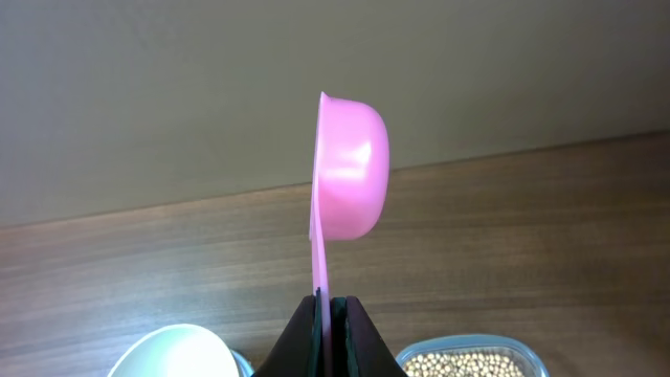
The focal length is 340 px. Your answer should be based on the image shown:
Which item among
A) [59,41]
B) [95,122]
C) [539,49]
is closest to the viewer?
[59,41]

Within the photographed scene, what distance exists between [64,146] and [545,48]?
66.8cm

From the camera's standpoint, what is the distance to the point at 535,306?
438 mm

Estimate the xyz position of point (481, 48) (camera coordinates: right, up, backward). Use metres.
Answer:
(0.178, 0.165, -0.400)

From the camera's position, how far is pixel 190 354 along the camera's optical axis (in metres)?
0.423

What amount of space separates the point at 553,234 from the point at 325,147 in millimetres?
479

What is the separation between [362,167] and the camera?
0.463 feet

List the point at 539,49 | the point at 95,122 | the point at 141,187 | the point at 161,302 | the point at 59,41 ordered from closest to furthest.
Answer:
1. the point at 59,41
2. the point at 539,49
3. the point at 95,122
4. the point at 161,302
5. the point at 141,187

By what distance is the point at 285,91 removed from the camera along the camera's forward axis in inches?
17.17

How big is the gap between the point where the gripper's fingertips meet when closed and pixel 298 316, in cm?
1.9

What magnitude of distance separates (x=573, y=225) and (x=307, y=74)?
43.3cm

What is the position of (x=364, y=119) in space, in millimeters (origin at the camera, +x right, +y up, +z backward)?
(15, 30, -150)

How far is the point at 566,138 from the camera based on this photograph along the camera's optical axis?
21.82 inches

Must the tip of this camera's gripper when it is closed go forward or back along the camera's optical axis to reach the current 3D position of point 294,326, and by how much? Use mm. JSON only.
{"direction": "back", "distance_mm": 22}

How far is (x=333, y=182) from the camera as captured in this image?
0.455ft

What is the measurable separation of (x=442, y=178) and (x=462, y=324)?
0.762 feet

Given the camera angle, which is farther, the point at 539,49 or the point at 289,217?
the point at 289,217

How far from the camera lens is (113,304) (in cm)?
54.4

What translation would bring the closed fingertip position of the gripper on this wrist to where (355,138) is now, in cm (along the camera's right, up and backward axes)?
(1.0, 5.6, -5.0)

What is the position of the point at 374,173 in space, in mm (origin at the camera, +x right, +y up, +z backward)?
(18, 6, -142)

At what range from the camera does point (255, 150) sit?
53.0 centimetres

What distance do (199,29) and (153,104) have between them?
5.34 inches

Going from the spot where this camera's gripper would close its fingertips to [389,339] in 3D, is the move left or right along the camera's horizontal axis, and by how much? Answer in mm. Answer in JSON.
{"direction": "right", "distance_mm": 77}

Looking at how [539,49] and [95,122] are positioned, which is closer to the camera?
[539,49]

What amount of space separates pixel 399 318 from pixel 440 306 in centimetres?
5.8

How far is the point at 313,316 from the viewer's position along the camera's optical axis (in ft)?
0.259

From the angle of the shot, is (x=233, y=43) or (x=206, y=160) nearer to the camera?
(x=233, y=43)
